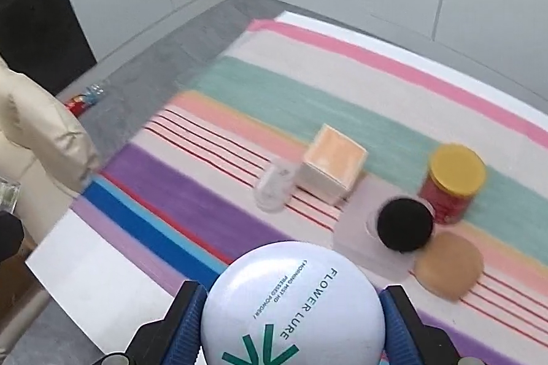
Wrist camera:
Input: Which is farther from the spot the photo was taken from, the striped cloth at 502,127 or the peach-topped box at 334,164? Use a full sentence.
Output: Ranking the striped cloth at 502,127 and the peach-topped box at 334,164 by depth, the farther comes out as the striped cloth.
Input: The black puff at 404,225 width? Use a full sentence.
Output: The estimated width of the black puff at 404,225 is 2.1 inches.
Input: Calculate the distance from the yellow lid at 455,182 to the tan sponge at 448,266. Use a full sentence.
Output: A string stretched from the yellow lid at 455,182 to the tan sponge at 448,266 would measure 3.0 inches.
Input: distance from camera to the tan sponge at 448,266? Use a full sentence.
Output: Looking through the camera, the tan sponge at 448,266 is about 12.4 inches away.
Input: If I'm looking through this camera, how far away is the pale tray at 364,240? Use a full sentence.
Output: The distance from the camera to the pale tray at 364,240 is 12.9 inches.
